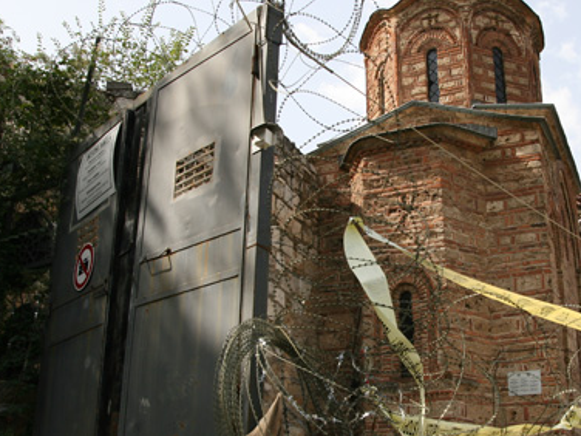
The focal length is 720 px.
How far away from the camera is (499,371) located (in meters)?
8.35

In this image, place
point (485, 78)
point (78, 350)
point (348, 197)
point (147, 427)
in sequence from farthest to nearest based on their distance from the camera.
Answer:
point (485, 78) > point (348, 197) > point (78, 350) > point (147, 427)

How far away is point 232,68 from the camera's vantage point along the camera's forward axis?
6706mm

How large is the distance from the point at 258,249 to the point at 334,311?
3.60 meters

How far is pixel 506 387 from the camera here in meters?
8.25

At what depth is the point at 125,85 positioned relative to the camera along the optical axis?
9236 millimetres

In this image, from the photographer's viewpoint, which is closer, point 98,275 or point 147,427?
point 147,427

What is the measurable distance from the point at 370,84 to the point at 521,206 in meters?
5.25

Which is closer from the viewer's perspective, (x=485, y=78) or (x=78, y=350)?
(x=78, y=350)

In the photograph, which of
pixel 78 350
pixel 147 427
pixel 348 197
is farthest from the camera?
pixel 348 197

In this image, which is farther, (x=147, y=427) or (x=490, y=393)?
(x=490, y=393)

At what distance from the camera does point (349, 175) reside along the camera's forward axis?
9977 mm

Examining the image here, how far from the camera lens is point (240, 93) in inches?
255

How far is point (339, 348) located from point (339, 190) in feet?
7.13

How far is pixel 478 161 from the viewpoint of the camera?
9551 millimetres

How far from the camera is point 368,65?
14102mm

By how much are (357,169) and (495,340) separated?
2.92 meters

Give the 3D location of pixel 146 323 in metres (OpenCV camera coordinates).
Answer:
(-1.29, 0.95, 6.53)

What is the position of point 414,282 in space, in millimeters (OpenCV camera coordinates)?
(1501, 773, 8548)

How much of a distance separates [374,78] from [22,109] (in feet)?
21.1

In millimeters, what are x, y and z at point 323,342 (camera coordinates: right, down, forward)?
(419, 1559, 8948)

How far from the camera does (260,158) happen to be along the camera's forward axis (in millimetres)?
6014

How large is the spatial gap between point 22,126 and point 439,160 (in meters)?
5.41
